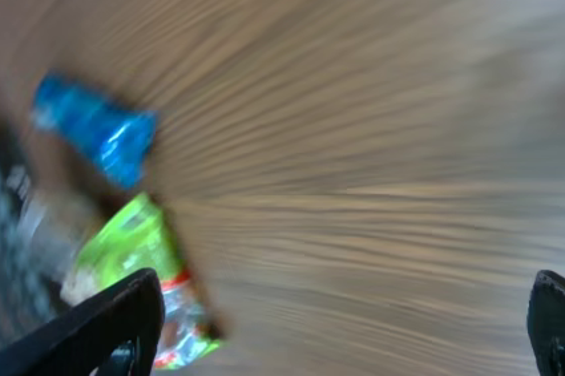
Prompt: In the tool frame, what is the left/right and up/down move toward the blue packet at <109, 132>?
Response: Left 19.4 centimeters; down 7.4 centimeters.

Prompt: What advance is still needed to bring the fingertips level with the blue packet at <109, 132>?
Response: Roughly 25.0 centimeters.

